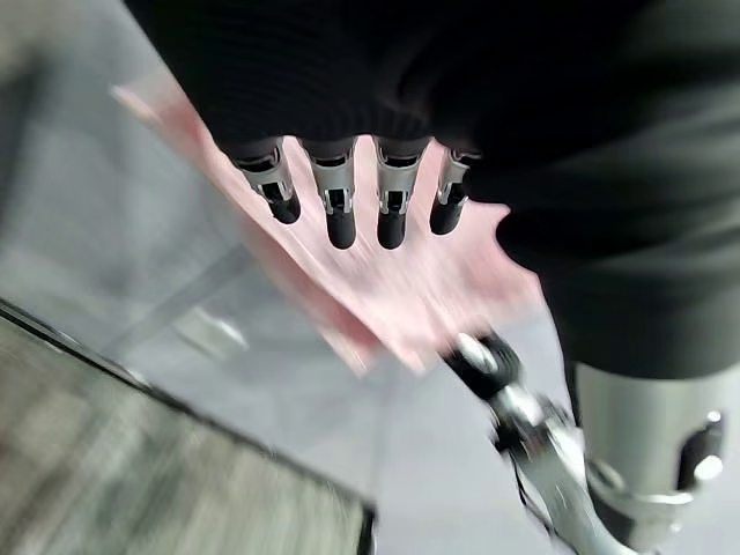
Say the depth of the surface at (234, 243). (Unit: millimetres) 487 millimetres
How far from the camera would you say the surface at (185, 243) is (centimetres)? 51.1 centimetres
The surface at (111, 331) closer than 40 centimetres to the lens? no
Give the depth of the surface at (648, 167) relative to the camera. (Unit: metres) 0.052 metres
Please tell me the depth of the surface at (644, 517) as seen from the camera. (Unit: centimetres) 12.4 centimetres
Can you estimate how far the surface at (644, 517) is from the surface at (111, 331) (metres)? 0.923 metres
